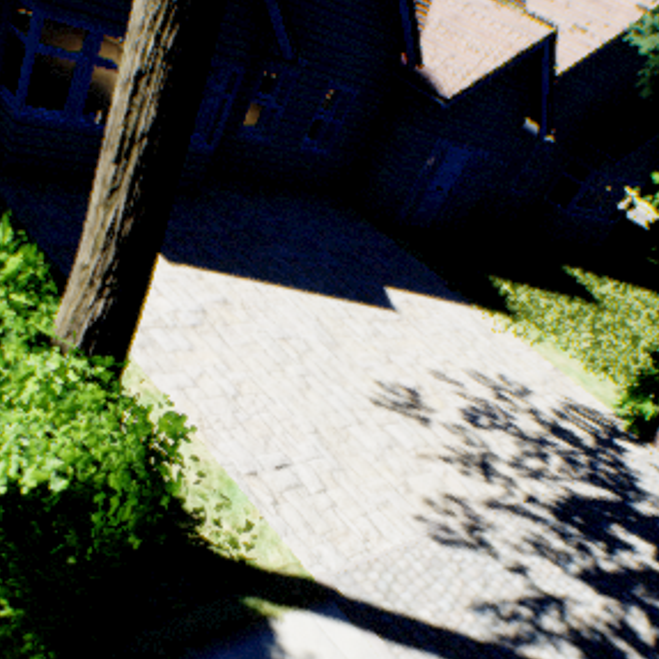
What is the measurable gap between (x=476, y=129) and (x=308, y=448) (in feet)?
44.2

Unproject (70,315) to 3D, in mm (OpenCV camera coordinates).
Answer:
(-1883, -75, 5182)

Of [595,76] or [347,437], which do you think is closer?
[347,437]

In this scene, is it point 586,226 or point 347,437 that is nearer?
point 347,437

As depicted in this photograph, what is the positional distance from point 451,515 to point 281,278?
586cm

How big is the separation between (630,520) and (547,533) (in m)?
2.19

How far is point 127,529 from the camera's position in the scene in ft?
14.6

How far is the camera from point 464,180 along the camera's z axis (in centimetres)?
2262

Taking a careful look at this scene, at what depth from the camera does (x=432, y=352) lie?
13888 millimetres

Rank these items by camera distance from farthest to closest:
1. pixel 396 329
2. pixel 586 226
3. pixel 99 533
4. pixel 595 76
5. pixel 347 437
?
pixel 586 226
pixel 595 76
pixel 396 329
pixel 347 437
pixel 99 533

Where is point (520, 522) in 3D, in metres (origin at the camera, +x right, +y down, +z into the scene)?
(2.55, 2.69, 10.06)

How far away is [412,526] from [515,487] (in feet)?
8.69

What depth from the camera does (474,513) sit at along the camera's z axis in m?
9.76

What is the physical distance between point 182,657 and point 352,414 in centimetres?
538

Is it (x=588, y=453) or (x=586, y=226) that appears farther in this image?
(x=586, y=226)

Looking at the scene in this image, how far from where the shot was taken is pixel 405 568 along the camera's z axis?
8.06 meters

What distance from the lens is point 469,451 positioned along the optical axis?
441 inches

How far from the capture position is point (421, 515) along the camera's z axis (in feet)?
30.0

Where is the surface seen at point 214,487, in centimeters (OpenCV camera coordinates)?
(-126, 176, 775)

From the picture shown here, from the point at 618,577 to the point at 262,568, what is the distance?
540 cm

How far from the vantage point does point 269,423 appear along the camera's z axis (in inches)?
368

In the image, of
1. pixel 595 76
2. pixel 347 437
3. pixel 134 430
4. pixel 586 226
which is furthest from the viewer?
pixel 586 226

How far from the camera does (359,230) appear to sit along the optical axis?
60.2 ft
